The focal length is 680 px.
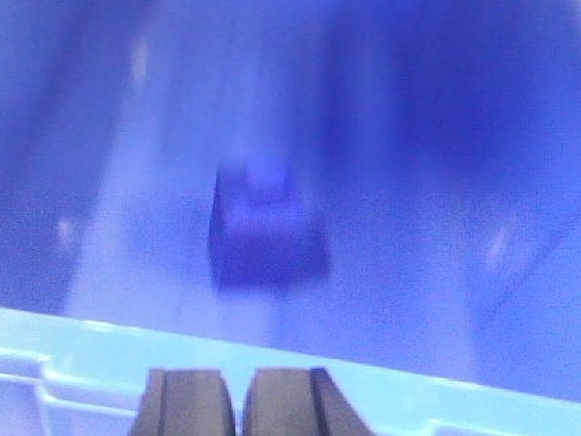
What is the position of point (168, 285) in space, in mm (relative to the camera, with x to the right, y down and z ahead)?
(-75, 42, 415)

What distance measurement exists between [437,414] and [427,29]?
0.462 metres

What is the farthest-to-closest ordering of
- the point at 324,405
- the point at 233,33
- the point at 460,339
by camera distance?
the point at 233,33
the point at 460,339
the point at 324,405

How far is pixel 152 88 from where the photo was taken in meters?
0.529

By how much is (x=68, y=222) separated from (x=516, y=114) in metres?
0.292

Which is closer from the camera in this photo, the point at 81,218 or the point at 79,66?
the point at 81,218

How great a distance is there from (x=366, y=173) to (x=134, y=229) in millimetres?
180

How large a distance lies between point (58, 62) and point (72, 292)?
0.660 ft

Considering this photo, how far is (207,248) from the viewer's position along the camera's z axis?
1.438ft

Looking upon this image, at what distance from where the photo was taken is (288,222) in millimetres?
381

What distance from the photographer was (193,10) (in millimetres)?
601

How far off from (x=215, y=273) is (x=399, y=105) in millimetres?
241

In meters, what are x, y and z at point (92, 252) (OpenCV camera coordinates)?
(-0.124, 0.022, 0.419)

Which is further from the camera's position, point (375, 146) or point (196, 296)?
point (375, 146)

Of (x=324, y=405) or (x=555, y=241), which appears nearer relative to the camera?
(x=324, y=405)

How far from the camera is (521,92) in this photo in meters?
0.441

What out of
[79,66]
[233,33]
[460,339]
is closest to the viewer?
[460,339]

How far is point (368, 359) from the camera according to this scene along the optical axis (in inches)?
16.06

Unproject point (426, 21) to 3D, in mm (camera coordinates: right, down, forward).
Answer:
(117, -172, 609)

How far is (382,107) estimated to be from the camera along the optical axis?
1.850ft

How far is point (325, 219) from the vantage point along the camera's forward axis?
18.76 inches

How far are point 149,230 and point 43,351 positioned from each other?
23.5 centimetres

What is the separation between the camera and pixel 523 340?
1.251 ft
